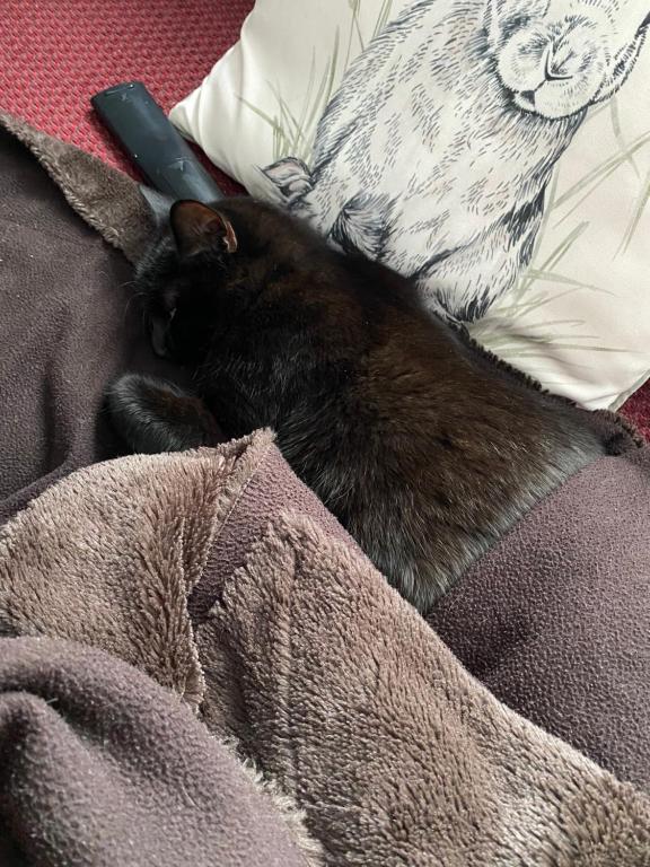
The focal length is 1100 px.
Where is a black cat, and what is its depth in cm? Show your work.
Pixel: (345, 392)
Edges: (142, 263), (528, 507)
Span in the image = sqrt((528 - 142)**2 + (507 - 263)**2) = 457 px
True span ~ 30.7 cm
Distance = focal length * true span / span in the image = 1100 * 30.7 / 457 = 73.9 cm
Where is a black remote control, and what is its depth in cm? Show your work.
Pixel: (154, 142)
Edges: (106, 89), (208, 203)
Span in the image = sqrt((208 - 106)**2 + (203 - 89)**2) = 153 px
True span ~ 11.6 cm
Distance = focal length * true span / span in the image = 1100 * 11.6 / 153 = 83.4 cm
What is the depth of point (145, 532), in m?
0.609
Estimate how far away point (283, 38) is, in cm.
80.3
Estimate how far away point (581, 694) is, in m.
0.603
